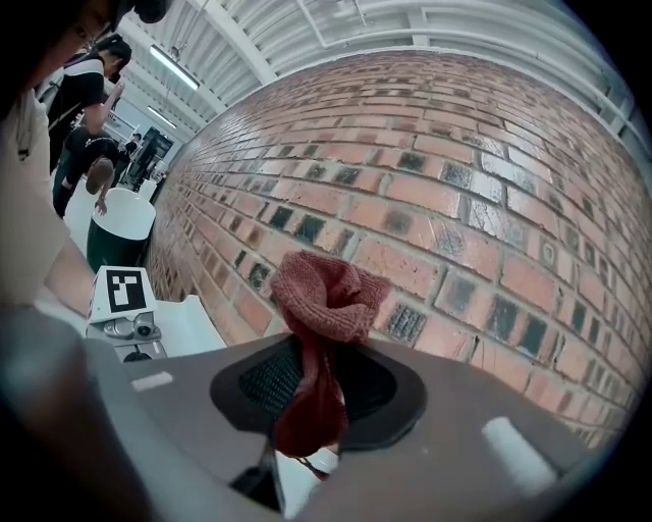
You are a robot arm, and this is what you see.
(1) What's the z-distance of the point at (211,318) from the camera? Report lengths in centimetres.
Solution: About 31 centimetres.
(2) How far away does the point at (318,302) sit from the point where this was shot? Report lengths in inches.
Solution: About 3 inches.
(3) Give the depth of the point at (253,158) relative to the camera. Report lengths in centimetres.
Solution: It's 44 centimetres away.
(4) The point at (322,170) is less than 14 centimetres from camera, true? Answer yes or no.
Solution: No
